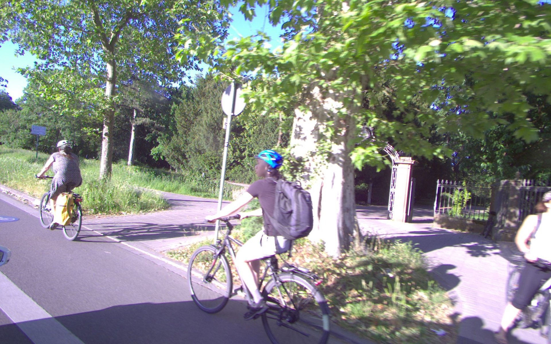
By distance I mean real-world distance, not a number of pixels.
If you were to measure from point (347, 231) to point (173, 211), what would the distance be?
6116mm

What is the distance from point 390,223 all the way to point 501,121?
878cm

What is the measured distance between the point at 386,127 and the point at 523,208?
746 cm

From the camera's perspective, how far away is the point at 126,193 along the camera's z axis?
921 cm

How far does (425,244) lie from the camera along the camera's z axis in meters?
8.05

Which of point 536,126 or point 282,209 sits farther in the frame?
point 536,126

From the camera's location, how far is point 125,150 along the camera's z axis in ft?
207

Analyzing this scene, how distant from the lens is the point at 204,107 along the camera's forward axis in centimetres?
3496

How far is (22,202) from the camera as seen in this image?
314 inches

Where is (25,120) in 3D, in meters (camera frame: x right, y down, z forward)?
(-45.71, -10.38, 51.49)

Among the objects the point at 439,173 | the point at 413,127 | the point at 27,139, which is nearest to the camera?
the point at 413,127

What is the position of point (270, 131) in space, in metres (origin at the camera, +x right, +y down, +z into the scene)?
(-0.53, -3.79, 23.07)

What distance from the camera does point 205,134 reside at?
32.7 m

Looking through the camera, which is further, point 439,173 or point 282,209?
point 439,173

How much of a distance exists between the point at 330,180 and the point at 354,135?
95cm

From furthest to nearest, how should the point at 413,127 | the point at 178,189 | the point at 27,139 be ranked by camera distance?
the point at 27,139 > the point at 178,189 > the point at 413,127

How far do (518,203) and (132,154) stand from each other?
199ft

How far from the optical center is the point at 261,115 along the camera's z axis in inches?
179

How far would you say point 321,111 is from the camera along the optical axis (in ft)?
16.2

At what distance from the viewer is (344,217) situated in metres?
4.76

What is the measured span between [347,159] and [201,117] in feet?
116

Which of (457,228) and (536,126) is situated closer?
(536,126)

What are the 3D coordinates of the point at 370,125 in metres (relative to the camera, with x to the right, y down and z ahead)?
(1.49, -0.82, 4.49)
